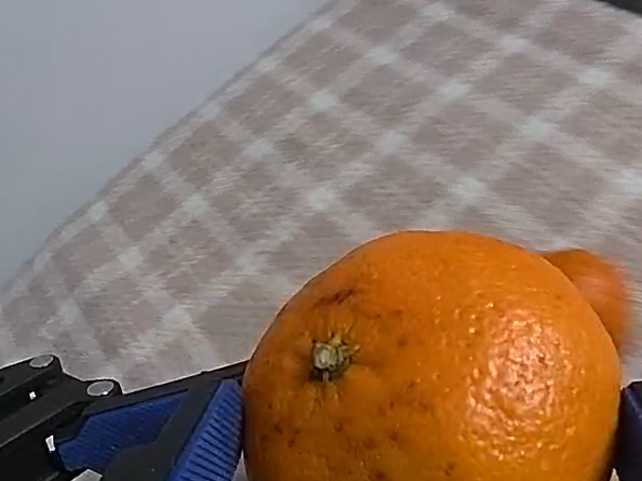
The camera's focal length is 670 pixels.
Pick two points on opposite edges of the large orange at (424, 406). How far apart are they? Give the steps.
True size ≈ 6.3 cm
Opposite edges: (245, 404), (616, 409)
Size in the image = √((616 - 245)² + (409 - 404)²) = 371 px
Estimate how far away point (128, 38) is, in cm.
30.0
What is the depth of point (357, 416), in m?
0.098
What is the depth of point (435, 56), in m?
0.309
